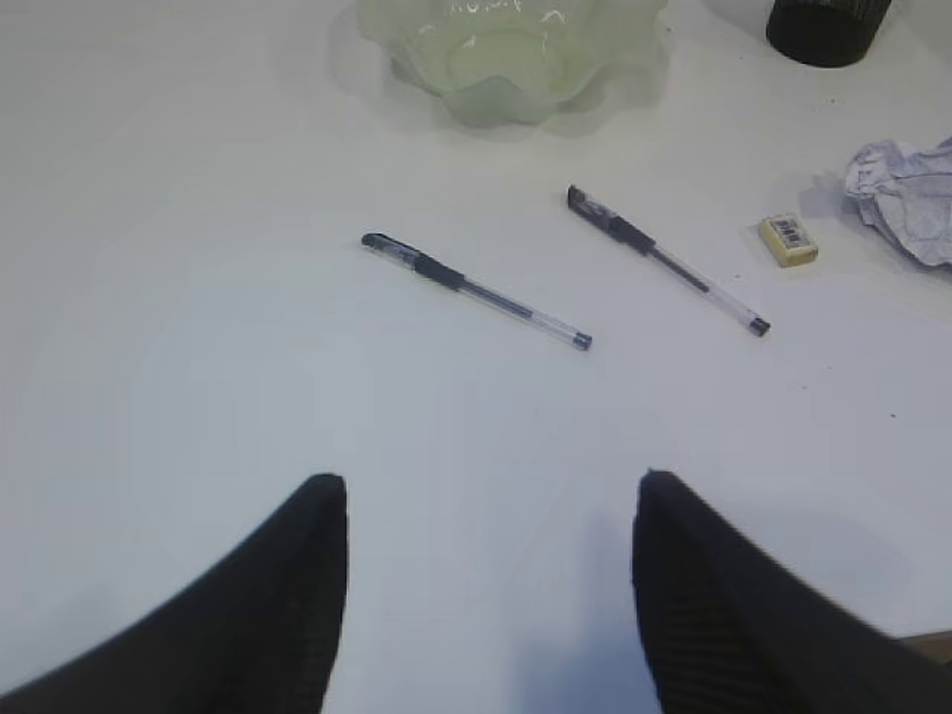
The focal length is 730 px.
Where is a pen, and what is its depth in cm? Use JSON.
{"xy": [381, 244], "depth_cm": 43.8}
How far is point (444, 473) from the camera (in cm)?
35.7
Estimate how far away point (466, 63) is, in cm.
55.5
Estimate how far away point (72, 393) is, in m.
0.38
